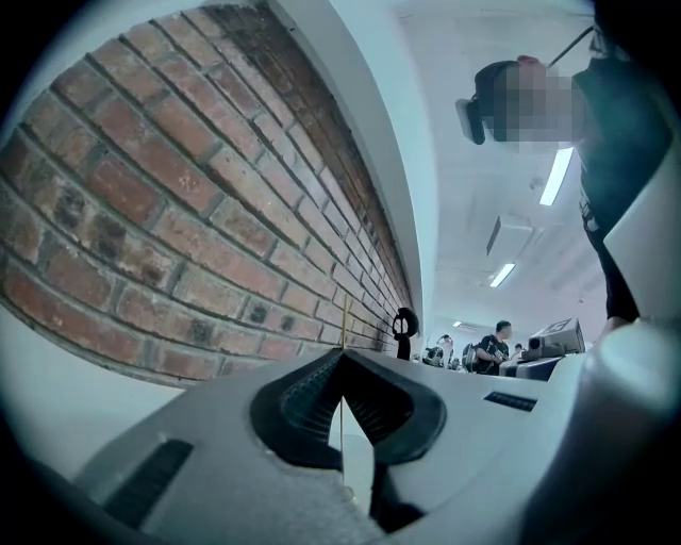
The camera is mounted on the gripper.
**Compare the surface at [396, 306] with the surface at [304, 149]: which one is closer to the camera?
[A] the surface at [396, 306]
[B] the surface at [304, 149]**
B

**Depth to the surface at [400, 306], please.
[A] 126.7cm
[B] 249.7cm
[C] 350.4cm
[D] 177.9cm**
A

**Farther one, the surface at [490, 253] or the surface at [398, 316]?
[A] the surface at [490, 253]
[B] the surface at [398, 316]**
A

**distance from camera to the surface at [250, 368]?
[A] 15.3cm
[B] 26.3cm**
B

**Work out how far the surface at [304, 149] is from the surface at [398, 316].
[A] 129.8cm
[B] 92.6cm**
B

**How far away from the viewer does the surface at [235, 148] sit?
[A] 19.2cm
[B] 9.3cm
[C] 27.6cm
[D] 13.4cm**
A

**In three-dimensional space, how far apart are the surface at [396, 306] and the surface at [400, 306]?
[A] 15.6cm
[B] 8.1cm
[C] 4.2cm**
A

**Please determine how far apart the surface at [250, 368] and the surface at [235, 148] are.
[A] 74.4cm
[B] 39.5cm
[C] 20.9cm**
B

